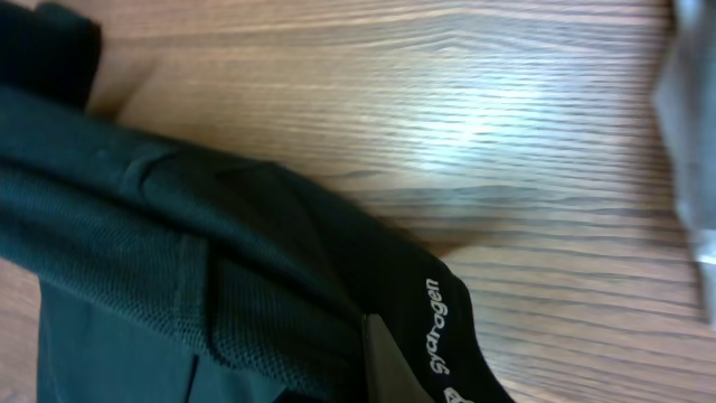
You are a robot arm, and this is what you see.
Let me know the depth of point column 646, row 77. -> The camera is 19.2 centimetres from point column 646, row 77.
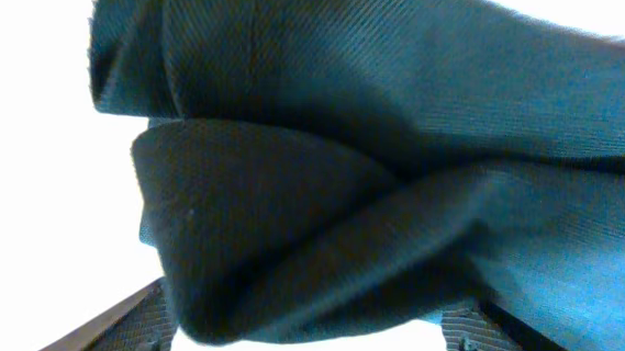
Let me know the depth of point column 0, row 326. -> The camera is 29.6 centimetres from point column 0, row 326.
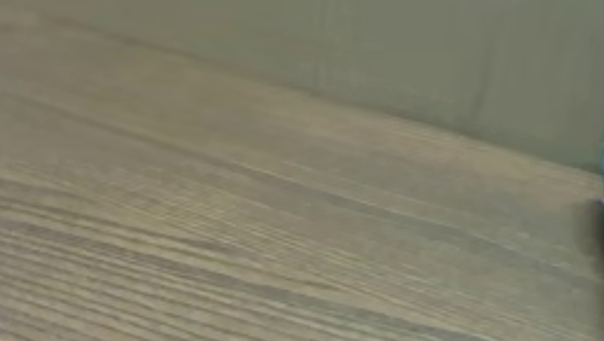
Let me know the depth of point column 61, row 197. -> The camera is 48.5 centimetres from point column 61, row 197.
